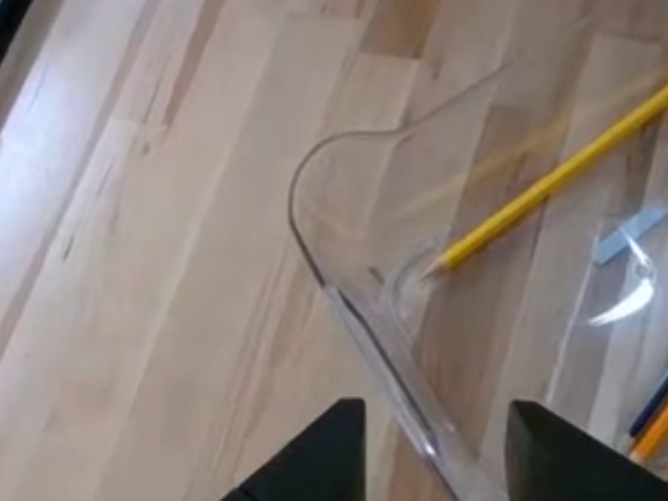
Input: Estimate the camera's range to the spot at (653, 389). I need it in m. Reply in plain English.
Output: From the lens, the spot at (653, 389) is about 0.312 m away.
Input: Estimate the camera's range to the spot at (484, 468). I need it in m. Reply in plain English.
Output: From the lens, the spot at (484, 468) is about 0.319 m away.
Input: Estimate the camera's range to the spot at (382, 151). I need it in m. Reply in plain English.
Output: From the lens, the spot at (382, 151) is about 0.396 m away.
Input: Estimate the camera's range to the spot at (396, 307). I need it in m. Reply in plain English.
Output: From the lens, the spot at (396, 307) is about 0.360 m away.
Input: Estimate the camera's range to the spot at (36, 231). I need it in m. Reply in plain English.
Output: From the lens, the spot at (36, 231) is about 0.436 m away.
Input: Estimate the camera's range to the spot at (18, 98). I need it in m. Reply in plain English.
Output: From the lens, the spot at (18, 98) is about 0.478 m away.
